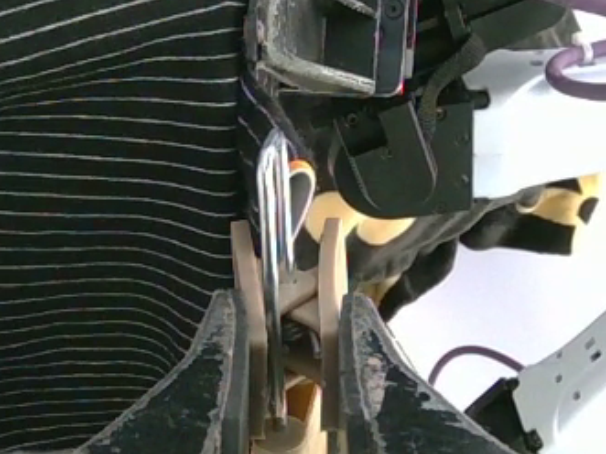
what is distance of the spot at pixel <539, 387> to the camera
Tell me briefly.
50.5 centimeters from the camera.
Depth estimate for the spot at pixel <398, 8>, please. Answer in a sentence.
It's about 24.3 centimeters away.
Please tell me the depth of the spot at pixel <564, 94> as seen from the camera. Tell me briefly.
About 35.3 centimeters from the camera.
